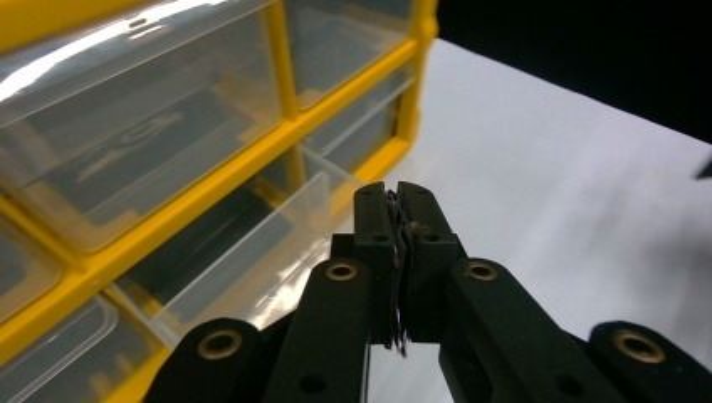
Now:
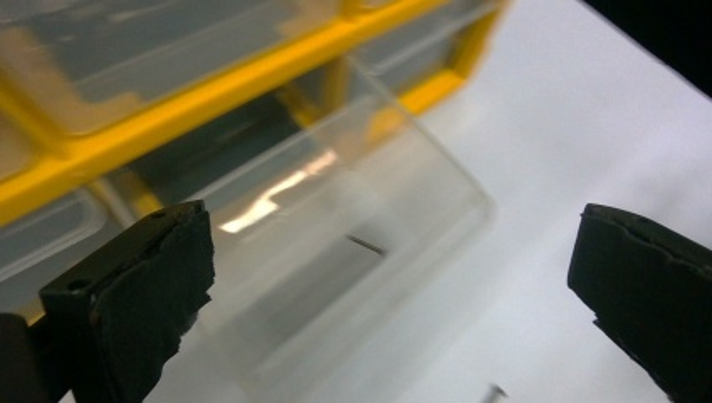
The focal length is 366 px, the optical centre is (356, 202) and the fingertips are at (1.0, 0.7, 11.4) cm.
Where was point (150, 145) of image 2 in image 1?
[150, 248]
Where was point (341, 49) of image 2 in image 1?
[291, 142]
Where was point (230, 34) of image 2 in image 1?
[203, 150]
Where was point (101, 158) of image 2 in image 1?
[112, 266]
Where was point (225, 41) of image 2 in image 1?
[199, 156]
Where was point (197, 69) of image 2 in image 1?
[180, 181]
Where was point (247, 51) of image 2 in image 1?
[218, 159]
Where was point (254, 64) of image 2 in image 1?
[225, 168]
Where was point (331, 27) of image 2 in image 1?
[279, 127]
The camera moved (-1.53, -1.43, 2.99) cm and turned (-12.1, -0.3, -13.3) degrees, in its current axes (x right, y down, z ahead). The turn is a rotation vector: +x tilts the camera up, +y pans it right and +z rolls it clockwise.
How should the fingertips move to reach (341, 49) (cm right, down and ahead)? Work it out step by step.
Same point in image 1: (291, 142)
Lens distortion: small
With the camera's turn undone = (291, 142) rotated by (12.1, 0.3, 13.3) degrees = (315, 45)
Shift in x = 315 - 341 = -26 px
Pixels from centre = 315 - 356 = -41 px
Depth = (focal length × move right - pixels from centre × move ahead) / shift = (366 × (-1.53) - (-41) × 2.99) / (-26) = (-559.98 - (-122.59)) / (-26) = -437.39 / (-26) = 16.8 cm
Right of the camera = (x - centre x) × depth / focal length = (341 - 356) × 16.8 / 366 = -0.7 cm
Down from the camera = (y - centre y) × depth / focal length = (49 - 202) × 16.8 / 366 = -7.0 cm
From the fingertips = (right, down, depth) - fingertips = (-0.7, -7.0, 16.8) - (1.0, 0.7, 11.4) = (-1.7, -7.7, 5.4) cm
Between the fingers? no
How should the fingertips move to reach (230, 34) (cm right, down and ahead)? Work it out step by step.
Same point in image 1: (203, 150)
Lens distortion: small
With the camera's turn undone = (203, 150) rotated by (12.1, 0.3, 13.3) degrees = (222, 32)
Shift in x = 222 - 230 = -8 px, too small to triangulate
Depth ≈ 13.0 cm
Right of the camera = (x - centre x) × depth / focal length = (230 - 356) × 13.0 / 366 = -4.5 cm
Down from the camera = (y - centre y) × depth / focal length = (34 - 202) × 13.0 / 366 = -6.0 cm
From the fingertips = (right, down, depth) - fingertips = (-4.5, -6.0, 13.0) - (1.0, 0.7, 11.4) = (-5.5, -6.7, 1.6) cm
Between the fingers? no
